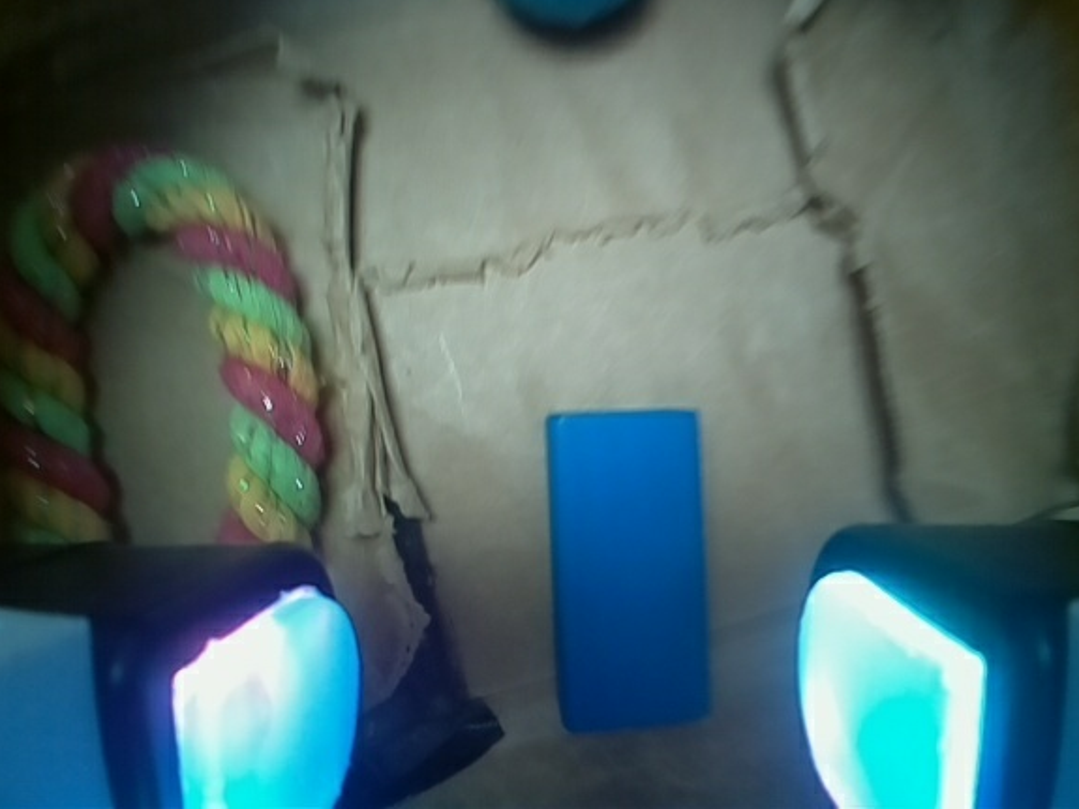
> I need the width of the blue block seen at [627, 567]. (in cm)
~2.9cm
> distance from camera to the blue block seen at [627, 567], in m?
~0.116m
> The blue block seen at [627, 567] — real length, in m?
~0.060m
